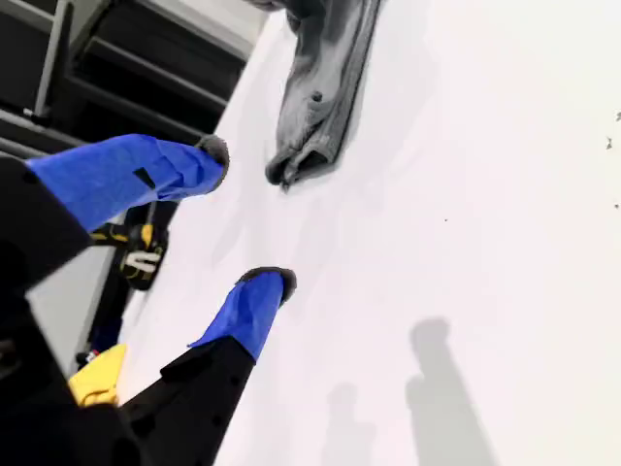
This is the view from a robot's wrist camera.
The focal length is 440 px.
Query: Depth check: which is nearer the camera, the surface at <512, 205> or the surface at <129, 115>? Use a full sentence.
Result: Weighing the surface at <512, 205> against the surface at <129, 115> for camera distance, the nearer is the surface at <512, 205>.
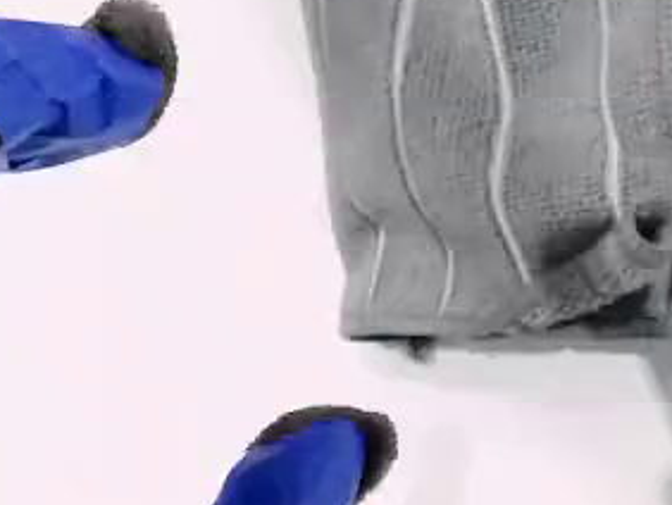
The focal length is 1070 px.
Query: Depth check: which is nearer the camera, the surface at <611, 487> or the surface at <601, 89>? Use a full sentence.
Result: Weighing the surface at <611, 487> against the surface at <601, 89> for camera distance, the nearer is the surface at <601, 89>.
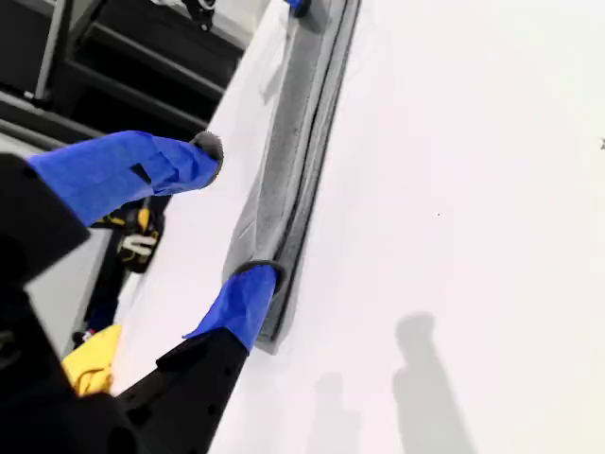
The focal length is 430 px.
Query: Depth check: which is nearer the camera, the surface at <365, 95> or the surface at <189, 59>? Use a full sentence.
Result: Weighing the surface at <365, 95> against the surface at <189, 59> for camera distance, the nearer is the surface at <365, 95>.
